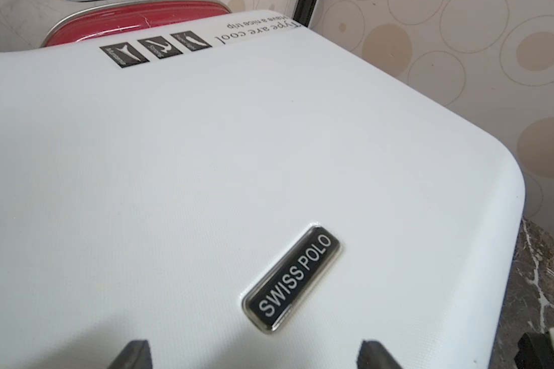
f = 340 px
Please tell me the depth of the SWISS POLO badge at (x=292, y=278) as seen from the camera. Roughly is fine.
138 mm
Wider than 30 mm? I mean the SWISS POLO badge at (x=292, y=278). Yes or no?
no
